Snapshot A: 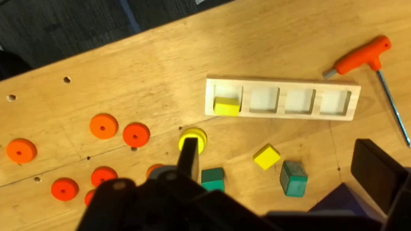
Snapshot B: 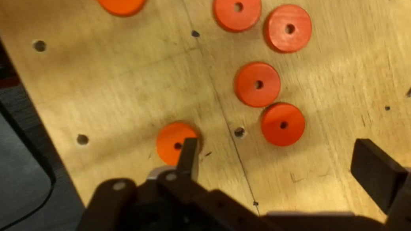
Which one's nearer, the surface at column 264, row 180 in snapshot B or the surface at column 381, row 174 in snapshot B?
surface at column 381, row 174 in snapshot B
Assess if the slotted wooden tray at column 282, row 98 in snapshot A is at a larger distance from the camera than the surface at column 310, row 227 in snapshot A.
Yes.
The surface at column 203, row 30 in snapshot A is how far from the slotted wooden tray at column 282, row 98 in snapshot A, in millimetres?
143
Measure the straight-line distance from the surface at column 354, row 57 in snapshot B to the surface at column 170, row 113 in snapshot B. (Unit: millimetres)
159
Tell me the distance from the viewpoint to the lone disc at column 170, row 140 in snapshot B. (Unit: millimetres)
234
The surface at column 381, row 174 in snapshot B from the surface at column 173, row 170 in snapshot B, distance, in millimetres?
94
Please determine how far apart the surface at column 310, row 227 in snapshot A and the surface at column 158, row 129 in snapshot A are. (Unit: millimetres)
356
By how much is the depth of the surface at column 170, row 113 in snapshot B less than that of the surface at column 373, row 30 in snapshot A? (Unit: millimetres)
132
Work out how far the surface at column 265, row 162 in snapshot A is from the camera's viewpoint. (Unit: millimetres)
437
